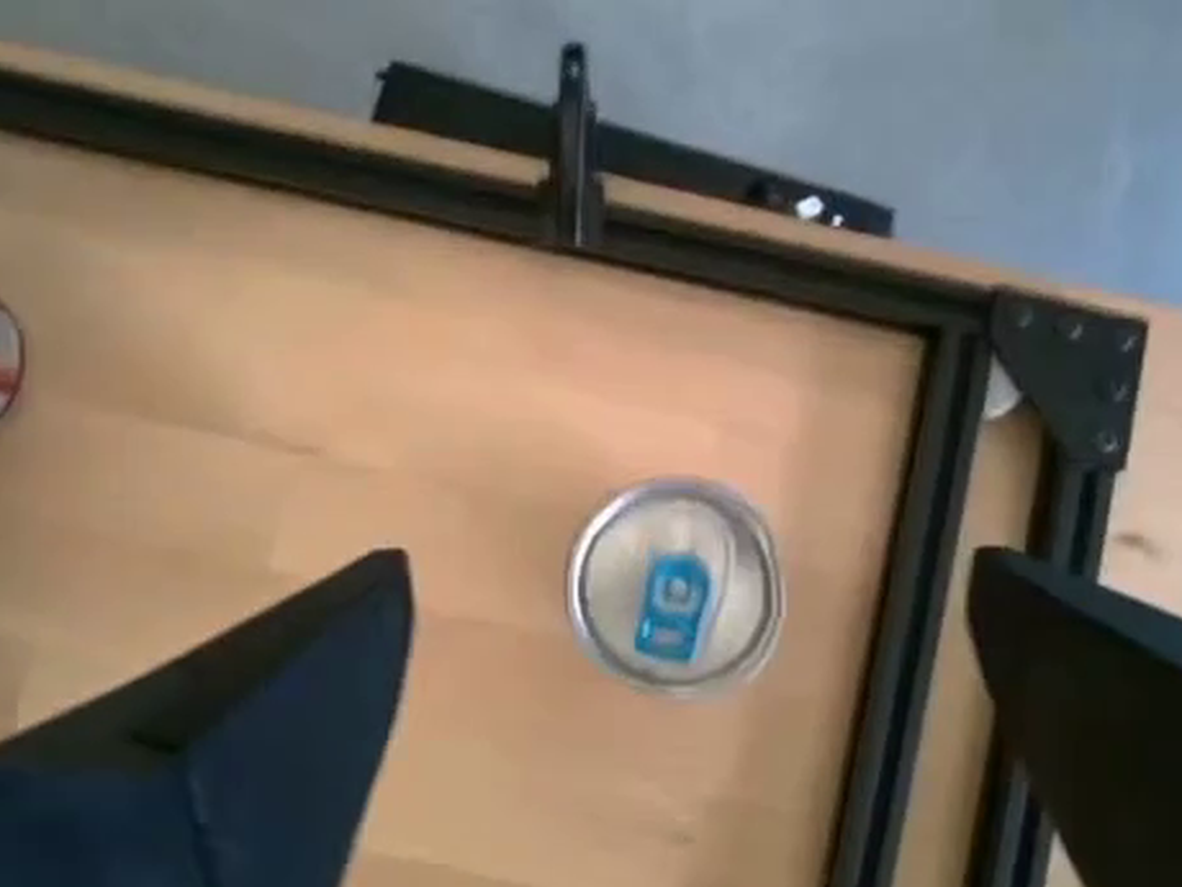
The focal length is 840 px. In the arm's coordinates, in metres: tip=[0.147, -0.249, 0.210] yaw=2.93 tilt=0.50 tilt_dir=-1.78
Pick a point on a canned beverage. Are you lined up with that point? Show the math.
Canned beverage: at (674, 566)
Spot straight below the gripper: (638, 588)
Offset right in the picture ~ 0.014 m
Offset up in the picture ~ 0.008 m
Picture right, in the arm's axes = (cos(yaw), sin(yaw)) = (cos(2.93), sin(2.93)) = (-0.978, 0.210)
Picture up, in the arm's axes = (-sin(yaw), cos(yaw)) = (-0.210, -0.978)
Move = offset right * picture right + offset up * picture up = 0.014 * (-0.978, 0.210) + 0.008 * (-0.210, -0.978) = (-0.015, -0.005) m
Target = tip + move = (0.147, -0.249) + (-0.015, -0.005) = (0.132, -0.254) m
Length of the move = sqrt((-0.015)**2 + (-0.005)**2) = 0.016 m
Lined up (within 0.02 m)? 0.016 < 0.02, so yes
